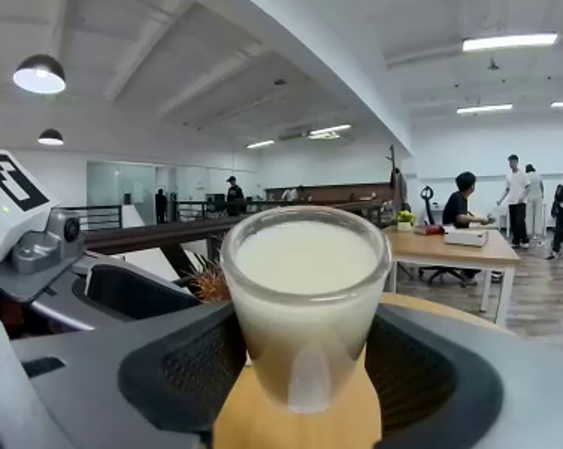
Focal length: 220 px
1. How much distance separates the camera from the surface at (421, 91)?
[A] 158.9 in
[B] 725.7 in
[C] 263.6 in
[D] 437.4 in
A
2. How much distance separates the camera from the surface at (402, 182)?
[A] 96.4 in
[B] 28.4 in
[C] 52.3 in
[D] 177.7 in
A
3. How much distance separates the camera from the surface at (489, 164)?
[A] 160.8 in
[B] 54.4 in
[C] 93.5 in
A
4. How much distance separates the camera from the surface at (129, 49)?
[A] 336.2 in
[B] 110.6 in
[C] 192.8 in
B
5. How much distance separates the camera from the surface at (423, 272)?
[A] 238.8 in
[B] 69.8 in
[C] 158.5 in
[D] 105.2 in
D
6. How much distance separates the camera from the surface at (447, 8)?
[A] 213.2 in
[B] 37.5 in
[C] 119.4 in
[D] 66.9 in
D
